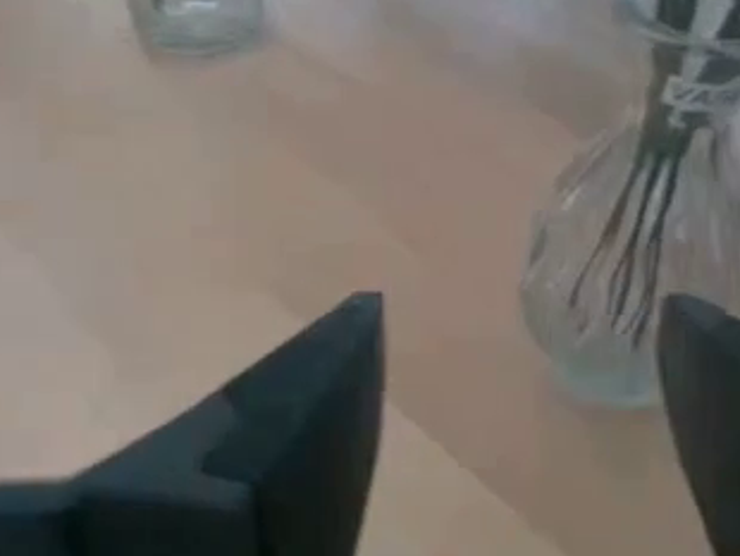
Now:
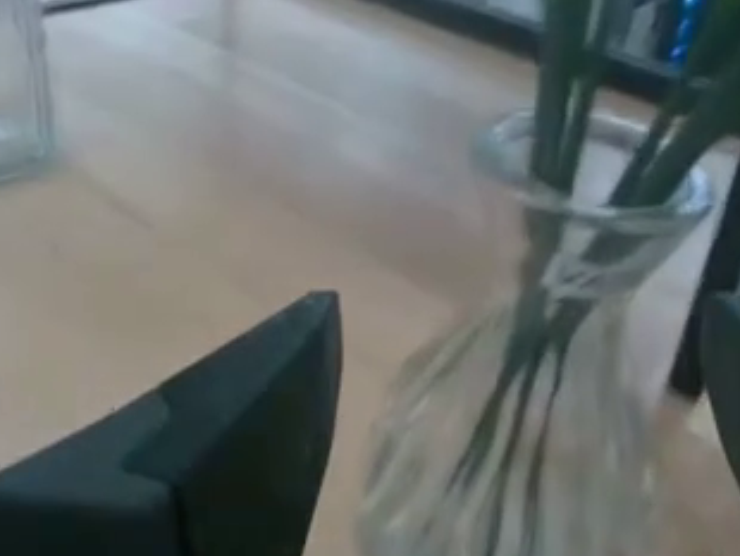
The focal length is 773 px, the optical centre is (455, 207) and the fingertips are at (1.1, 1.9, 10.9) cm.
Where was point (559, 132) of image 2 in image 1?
out of view
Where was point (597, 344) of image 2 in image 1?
[705, 151]
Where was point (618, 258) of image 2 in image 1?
[725, 80]
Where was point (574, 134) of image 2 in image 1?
out of view
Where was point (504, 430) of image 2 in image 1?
[632, 219]
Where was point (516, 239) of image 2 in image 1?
[645, 71]
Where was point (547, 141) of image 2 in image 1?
out of view
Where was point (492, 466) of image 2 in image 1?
[623, 247]
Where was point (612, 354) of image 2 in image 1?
[716, 157]
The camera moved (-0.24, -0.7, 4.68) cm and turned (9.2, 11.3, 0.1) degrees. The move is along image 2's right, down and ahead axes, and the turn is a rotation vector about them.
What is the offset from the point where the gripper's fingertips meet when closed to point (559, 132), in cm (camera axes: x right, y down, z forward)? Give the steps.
Same point in image 1: out of view, so can't triangulate
Depth ≈ 11.4 cm
Right of the camera = (x - centre x) · depth / focal length = (559 - 455) · 11.4 / 773 = 1.5 cm
Down from the camera = (y - centre y) · depth / focal length = (132 - 207) · 11.4 / 773 = -1.1 cm
Offset = (right, down, depth) - fingertips = (1.5, -1.1, 11.4) - (1.1, 1.9, 10.9) = (0.4, -3.0, 0.5) cm
If I closed now, would that point be between the fingertips? no
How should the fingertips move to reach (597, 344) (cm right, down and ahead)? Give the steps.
Same point in image 1: (705, 151)
Lens distortion: small
With the camera's turn undone = (705, 151) rotated by (-9.2, -11.3, -0.1) degrees = (545, 275)
Disparity in y = 275 - 344 = -69 px
Pixels from centre = 275 - 207 = 68 px
Depth = (focal length · move down - pixels from centre · move ahead) / disparity = (773 · (-0.7) - 68 · 4.68) / (-69) = (-541.1 - 318.24) / (-69) = -859.34 / (-69) = 12.5 cm
Right of the camera = (x - centre x) · depth / focal length = (597 - 455) · 12.5 / 773 = 2.3 cm
Down from the camera = (y - centre y) · depth / focal length = (344 - 207) · 12.5 / 773 = 2.2 cm
Offset = (right, down, depth) - fingertips = (2.3, 2.2, 12.5) - (1.1, 1.9, 10.9) = (1.2, 0.3, 1.6) cm
If I closed now, would that point be between the fingertips? maybe
